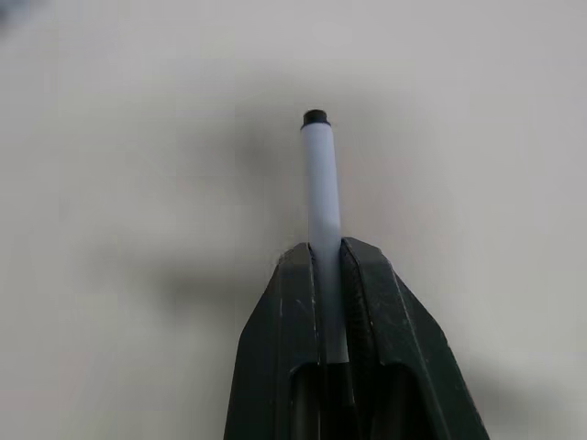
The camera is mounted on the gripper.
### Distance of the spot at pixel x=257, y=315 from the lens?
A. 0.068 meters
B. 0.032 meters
A

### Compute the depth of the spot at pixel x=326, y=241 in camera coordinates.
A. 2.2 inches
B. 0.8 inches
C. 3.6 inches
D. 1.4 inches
C

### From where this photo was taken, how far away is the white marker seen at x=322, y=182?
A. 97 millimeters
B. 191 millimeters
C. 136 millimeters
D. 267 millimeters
A

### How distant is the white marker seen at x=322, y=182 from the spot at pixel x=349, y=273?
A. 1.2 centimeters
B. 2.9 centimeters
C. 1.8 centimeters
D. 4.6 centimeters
B

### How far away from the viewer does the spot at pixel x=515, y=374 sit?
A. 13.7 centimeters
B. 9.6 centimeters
B

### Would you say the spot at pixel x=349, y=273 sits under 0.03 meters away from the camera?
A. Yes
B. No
B

